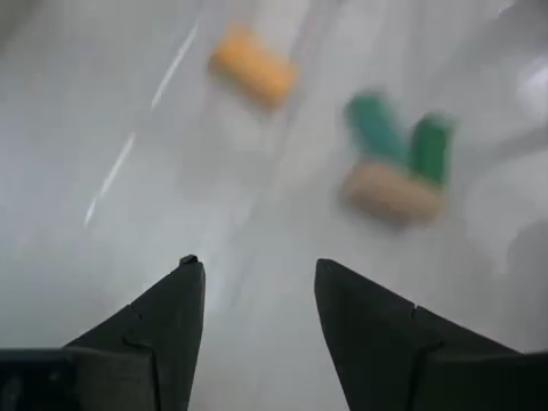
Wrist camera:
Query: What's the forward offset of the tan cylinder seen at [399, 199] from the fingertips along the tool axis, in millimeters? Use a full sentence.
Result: Projected onto the approach axis, the distance from the fingertips to the tan cylinder seen at [399, 199] comes to 171 millimeters.
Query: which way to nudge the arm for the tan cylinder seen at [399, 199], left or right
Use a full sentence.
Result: For alignment with the tan cylinder seen at [399, 199], the direction of travel is right.
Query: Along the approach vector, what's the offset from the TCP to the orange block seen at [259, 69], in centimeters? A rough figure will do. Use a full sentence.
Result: The forward distance from the fingertips along the tool axis to the orange block seen at [259, 69] is 21 centimeters.
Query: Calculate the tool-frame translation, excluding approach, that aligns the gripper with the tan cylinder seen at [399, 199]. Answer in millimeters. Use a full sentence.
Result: The sideways and vertical offset from the gripper's axis to the tan cylinder seen at [399, 199] is 120 millimeters right and 34 millimeters down.
